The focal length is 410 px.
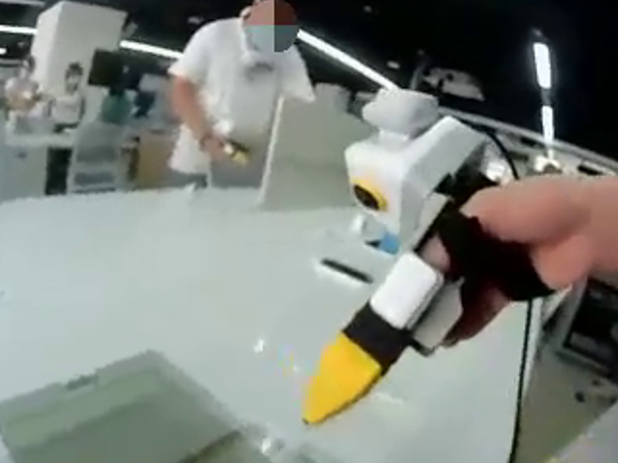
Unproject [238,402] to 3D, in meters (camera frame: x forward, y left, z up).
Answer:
(0.360, 0.068, -0.160)

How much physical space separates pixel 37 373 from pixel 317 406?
304 millimetres

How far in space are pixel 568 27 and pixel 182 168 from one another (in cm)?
375.0

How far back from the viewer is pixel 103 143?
9.383ft

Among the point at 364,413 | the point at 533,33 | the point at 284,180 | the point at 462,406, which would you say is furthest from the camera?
the point at 533,33

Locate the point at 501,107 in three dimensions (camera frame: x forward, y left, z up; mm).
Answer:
(5146, -2648, 1838)

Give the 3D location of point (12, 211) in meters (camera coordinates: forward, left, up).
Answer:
(0.797, 0.704, 0.080)

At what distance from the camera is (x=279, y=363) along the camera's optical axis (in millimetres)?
444

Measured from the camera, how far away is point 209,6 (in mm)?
4455

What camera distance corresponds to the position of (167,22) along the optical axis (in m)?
4.562

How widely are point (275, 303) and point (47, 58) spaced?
16.875 feet

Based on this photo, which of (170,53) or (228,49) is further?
(170,53)

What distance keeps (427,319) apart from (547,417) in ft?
6.971

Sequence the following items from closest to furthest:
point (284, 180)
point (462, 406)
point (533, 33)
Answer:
point (462, 406) → point (284, 180) → point (533, 33)

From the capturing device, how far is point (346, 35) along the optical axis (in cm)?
492.4

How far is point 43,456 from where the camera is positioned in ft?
0.645

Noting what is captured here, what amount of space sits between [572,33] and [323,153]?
11.347 feet

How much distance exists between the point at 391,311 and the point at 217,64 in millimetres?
1585

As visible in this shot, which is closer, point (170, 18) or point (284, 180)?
point (284, 180)

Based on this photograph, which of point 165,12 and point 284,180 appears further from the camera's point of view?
point 165,12

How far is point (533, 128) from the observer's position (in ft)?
16.447

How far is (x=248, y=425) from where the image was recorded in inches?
10.54

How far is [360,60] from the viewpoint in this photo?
5.134 meters
